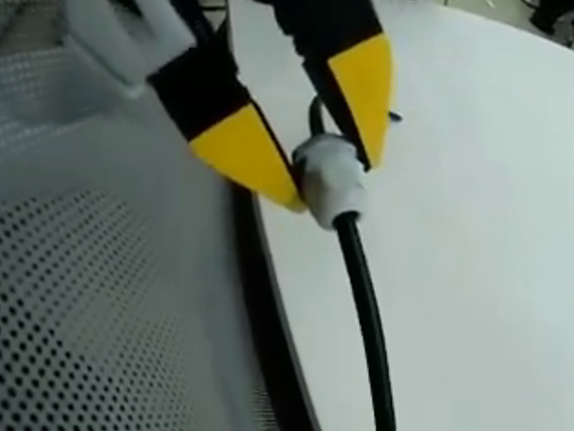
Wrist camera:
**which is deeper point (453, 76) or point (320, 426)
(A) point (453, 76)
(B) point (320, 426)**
A

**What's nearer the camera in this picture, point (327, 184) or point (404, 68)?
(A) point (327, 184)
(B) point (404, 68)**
A

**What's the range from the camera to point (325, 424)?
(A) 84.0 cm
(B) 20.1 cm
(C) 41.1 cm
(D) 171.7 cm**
B

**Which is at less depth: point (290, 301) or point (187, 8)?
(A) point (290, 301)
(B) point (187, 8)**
B

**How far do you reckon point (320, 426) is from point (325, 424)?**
0.4 cm

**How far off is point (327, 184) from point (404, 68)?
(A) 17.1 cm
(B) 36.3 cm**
B

